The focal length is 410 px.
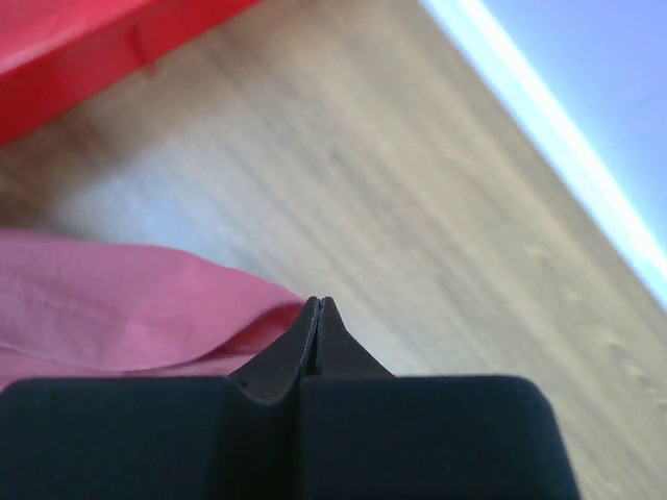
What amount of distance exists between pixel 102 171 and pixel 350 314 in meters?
0.17

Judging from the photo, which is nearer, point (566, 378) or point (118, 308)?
point (118, 308)

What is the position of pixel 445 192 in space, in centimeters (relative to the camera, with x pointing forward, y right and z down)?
(29.6, 7.9, -4.4)

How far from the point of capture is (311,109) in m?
0.28

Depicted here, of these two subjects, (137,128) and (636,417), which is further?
(636,417)

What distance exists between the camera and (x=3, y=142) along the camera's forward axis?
0.738 feet

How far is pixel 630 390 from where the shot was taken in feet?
1.04

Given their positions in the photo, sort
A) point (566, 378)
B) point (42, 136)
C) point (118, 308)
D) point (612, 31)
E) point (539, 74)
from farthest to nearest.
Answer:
point (539, 74) → point (566, 378) → point (612, 31) → point (42, 136) → point (118, 308)

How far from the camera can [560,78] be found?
1.035 feet

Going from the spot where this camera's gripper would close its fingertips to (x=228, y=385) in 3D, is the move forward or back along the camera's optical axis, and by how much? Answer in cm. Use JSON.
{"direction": "back", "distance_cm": 10.9}

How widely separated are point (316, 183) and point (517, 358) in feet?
0.63

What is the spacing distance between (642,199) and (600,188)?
32mm

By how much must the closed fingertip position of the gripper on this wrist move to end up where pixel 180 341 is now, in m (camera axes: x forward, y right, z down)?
(0.054, -0.071, 0.025)

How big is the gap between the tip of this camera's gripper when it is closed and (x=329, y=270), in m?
0.12

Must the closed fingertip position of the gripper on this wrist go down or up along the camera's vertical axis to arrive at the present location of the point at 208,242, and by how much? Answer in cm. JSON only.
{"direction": "up", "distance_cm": 2.6}

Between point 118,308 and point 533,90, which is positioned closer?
point 118,308

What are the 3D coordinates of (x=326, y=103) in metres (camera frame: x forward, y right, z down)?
(0.282, -0.007, -0.103)

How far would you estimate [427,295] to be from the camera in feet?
0.93

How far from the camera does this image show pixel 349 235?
0.900 ft

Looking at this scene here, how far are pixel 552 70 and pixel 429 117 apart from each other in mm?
109

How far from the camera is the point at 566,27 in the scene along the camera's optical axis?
11.36 inches

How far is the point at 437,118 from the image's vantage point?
0.30m

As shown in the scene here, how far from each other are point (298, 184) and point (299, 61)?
0.09m

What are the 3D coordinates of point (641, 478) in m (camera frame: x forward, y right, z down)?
(0.309, 0.233, 0.173)

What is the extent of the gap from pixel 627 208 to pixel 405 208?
20.2cm

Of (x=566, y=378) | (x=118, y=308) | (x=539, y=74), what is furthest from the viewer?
(x=539, y=74)

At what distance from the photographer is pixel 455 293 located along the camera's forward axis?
0.948 ft
